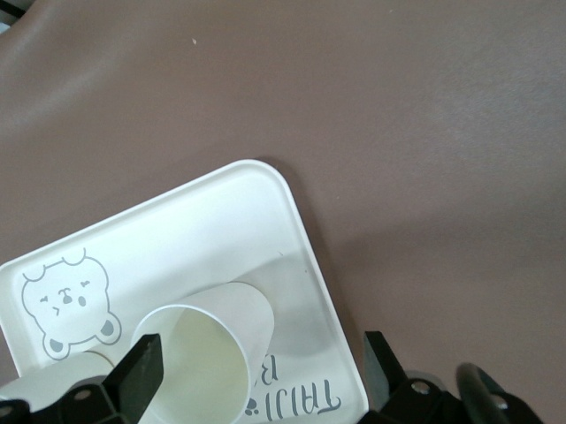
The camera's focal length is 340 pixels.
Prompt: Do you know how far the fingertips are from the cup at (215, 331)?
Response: 11.0 cm.

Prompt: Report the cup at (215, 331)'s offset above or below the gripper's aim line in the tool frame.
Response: 4.2 cm down.

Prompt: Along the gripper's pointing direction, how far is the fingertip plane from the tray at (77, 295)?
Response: 14.5 cm.

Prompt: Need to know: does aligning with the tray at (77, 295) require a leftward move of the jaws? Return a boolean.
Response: True

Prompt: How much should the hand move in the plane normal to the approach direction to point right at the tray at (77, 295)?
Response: 17.8 cm left, 3.2 cm down.

